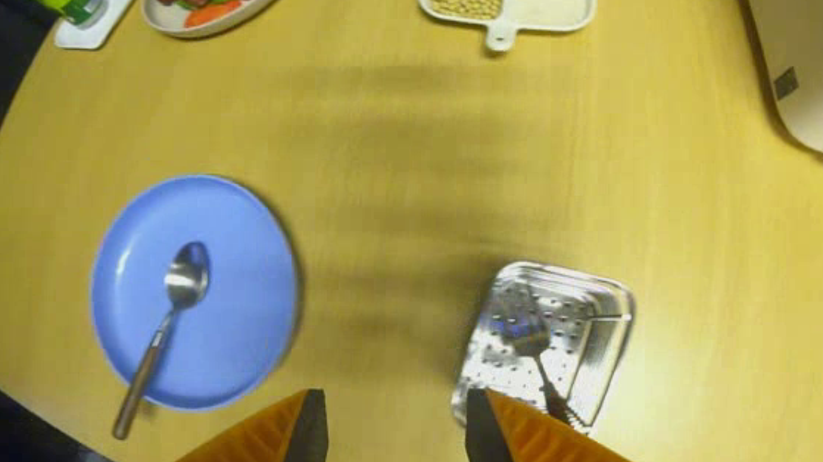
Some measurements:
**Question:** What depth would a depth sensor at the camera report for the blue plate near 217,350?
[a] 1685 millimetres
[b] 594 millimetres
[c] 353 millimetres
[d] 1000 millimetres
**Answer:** c

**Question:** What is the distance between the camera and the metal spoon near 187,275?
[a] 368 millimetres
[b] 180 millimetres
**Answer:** a

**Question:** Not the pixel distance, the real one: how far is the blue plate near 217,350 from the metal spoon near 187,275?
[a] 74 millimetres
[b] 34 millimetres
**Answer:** a

